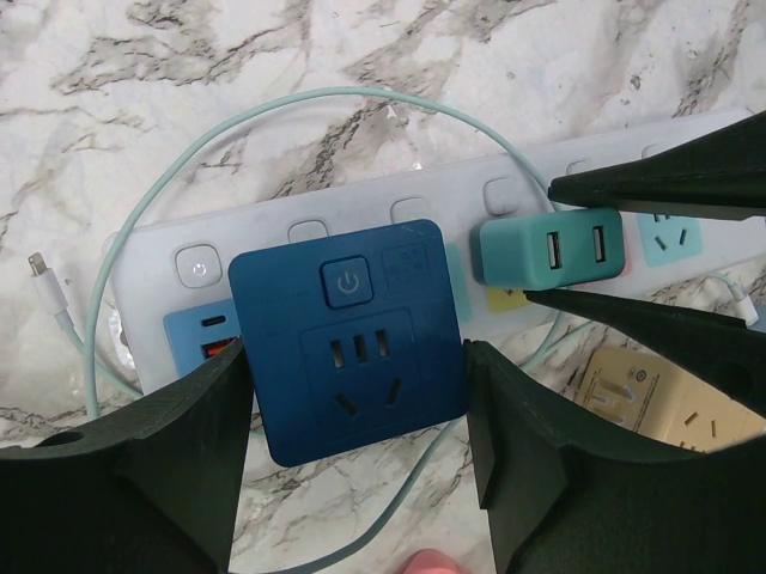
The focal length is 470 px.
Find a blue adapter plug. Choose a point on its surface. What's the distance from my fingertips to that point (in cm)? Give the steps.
Where the fingertips would meet: at (365, 352), depth ≈ 14.9 cm
Blue adapter plug: at (541, 251), depth ≈ 15.6 cm
Ahead = object depth - fingertip depth = 15.6 - 14.9 = 0.7 cm
Right of the fingertips ≈ 5.8 cm
Down from the fingertips ≈ -3.3 cm
Total distance = sqrt(ahead^2 + right^2 + down^2) = sqrt(0.7^2 + 5.8^2 + (-3.3)^2) = 6.7 cm
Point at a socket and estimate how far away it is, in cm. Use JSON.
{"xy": [672, 238], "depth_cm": 22.4}
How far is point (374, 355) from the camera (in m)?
0.128
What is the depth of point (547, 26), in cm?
23.5
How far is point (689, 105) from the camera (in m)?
0.260
